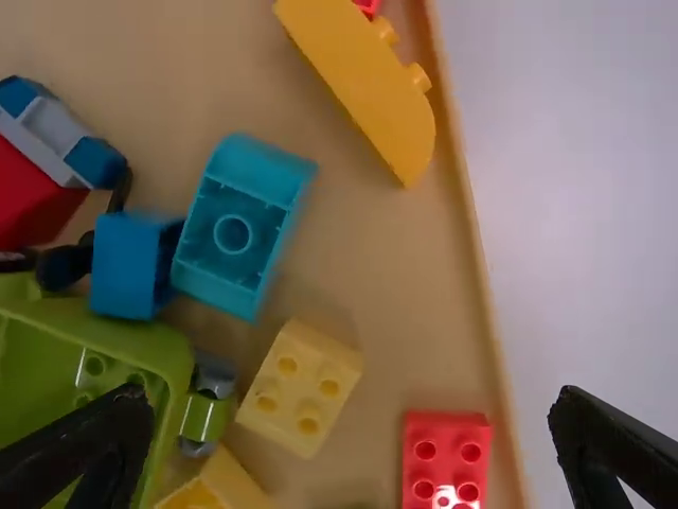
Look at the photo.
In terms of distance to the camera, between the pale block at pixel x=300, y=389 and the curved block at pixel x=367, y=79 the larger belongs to the pale block.
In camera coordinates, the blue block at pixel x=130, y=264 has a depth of 13.0 cm.
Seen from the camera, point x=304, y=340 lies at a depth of 14.6 cm.
